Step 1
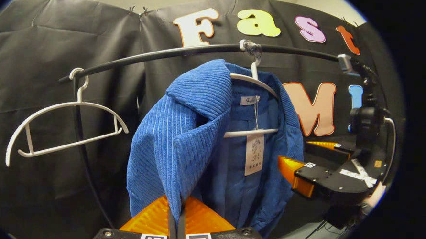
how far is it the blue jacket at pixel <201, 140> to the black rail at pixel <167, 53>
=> 207 millimetres
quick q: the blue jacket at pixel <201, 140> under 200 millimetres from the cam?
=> Yes.
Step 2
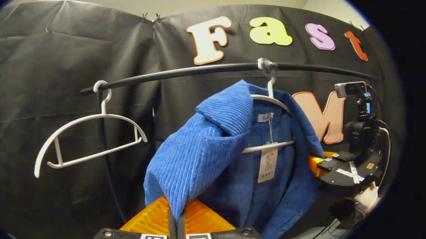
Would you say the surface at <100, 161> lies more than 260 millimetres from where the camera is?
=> Yes.
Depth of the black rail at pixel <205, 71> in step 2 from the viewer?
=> It's roughly 276 millimetres from the lens.
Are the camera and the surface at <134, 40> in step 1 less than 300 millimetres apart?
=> No.
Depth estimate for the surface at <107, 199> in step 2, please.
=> About 425 millimetres from the camera.
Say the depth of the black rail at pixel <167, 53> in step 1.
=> I'd estimate 238 millimetres.
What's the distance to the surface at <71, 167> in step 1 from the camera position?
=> 333 millimetres.
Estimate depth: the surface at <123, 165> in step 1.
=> It's about 575 millimetres away.
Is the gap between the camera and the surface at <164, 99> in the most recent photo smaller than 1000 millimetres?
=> Yes.
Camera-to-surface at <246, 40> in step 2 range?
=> That's 711 millimetres.
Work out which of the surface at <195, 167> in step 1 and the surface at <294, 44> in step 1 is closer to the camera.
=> The surface at <195, 167> in step 1, by the look of it.
